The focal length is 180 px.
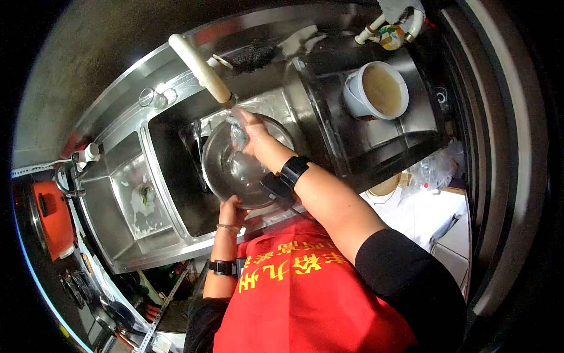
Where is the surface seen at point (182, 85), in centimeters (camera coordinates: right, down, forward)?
(-31.6, -26.0, 43.4)

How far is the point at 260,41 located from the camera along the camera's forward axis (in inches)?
16.58

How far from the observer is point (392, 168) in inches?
22.70

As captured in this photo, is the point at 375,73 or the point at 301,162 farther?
the point at 375,73

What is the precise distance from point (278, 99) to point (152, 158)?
0.552 m

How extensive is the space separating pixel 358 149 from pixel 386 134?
186mm

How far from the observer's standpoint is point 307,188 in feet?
1.010

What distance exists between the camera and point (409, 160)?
0.570 meters

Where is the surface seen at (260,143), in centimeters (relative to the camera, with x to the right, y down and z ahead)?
(-5.2, -5.4, 35.0)

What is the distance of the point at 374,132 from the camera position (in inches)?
31.60

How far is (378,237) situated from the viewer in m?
0.222

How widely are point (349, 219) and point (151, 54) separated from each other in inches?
22.42

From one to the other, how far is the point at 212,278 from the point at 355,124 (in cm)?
83.4

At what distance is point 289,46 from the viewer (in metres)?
0.463

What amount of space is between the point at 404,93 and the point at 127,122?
107.9 centimetres

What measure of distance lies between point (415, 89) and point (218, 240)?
44.58 inches

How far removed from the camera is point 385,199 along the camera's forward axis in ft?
3.450

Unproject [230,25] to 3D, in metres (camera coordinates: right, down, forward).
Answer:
(-0.145, -0.372, 0.329)

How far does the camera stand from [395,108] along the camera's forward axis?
2.019 feet
